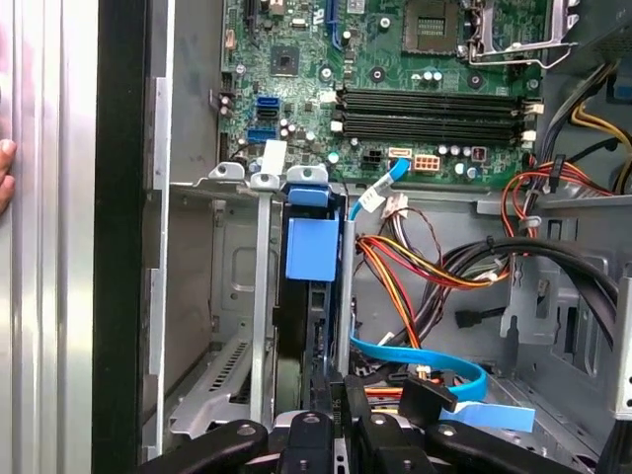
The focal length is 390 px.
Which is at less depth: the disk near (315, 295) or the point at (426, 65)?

That's the disk near (315, 295).

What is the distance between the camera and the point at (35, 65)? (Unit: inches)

About 12.7 in.

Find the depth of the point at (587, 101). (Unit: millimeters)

It's 305 mm away.

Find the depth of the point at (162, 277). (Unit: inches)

It's 6.3 in away.

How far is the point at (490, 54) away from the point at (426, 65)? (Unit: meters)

It comes to 0.046 m.

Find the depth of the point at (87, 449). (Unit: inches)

Approximately 13.5 in.

